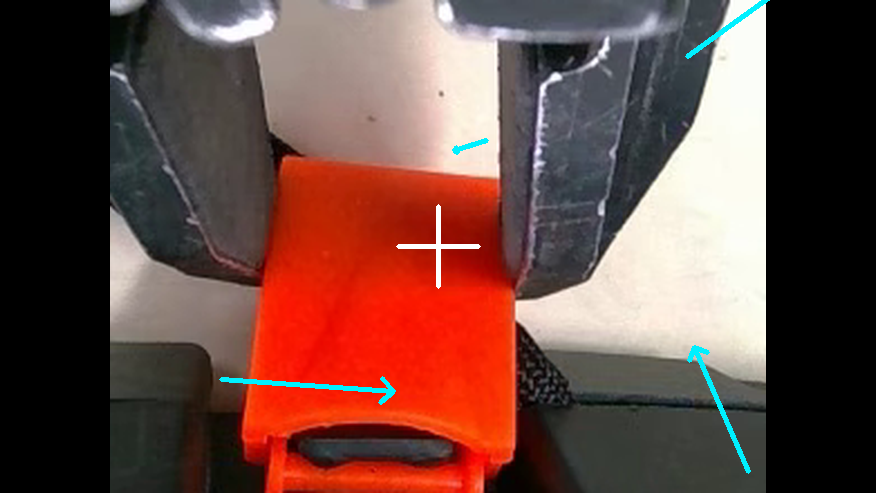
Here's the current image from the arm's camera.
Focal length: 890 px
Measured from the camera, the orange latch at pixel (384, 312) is 3.8in away.
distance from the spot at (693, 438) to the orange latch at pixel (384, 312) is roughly 1.5in
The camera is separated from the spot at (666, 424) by 4.0in.
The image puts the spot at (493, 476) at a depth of 3.9in.
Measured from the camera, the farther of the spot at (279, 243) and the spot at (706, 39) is the spot at (279, 243).
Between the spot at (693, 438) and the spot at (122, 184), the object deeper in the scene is the spot at (693, 438).
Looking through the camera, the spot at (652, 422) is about 4.0in away.
